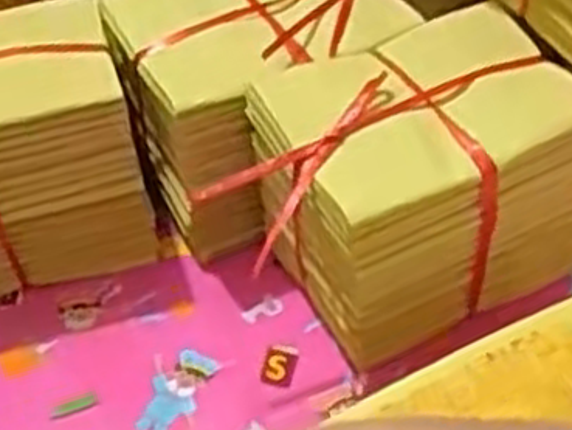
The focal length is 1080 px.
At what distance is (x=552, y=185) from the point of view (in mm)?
571

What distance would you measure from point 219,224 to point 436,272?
0.150 meters

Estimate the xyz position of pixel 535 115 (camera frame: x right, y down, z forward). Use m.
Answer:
(0.130, -0.052, 0.552)

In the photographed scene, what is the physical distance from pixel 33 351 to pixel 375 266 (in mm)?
216

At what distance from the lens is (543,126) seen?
54.8cm

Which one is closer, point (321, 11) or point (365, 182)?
point (365, 182)

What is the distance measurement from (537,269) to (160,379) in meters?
0.227

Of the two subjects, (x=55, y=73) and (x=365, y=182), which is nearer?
(x=365, y=182)

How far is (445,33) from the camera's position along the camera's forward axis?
24.26 inches

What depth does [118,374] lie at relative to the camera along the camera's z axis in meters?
0.636

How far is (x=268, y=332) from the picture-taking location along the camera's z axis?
0.642m

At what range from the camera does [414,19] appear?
0.623m

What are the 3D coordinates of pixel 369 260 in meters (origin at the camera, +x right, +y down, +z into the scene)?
(0.042, 0.022, 0.541)

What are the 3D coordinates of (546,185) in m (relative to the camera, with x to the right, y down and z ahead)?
(0.140, -0.016, 0.569)

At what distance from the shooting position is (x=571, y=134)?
1.808 ft

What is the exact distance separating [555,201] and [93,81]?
0.901 feet

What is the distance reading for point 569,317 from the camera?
0.540 metres

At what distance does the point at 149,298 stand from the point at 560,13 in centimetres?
29.1

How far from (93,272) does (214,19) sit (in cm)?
17.1

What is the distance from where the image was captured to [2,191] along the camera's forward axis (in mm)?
617
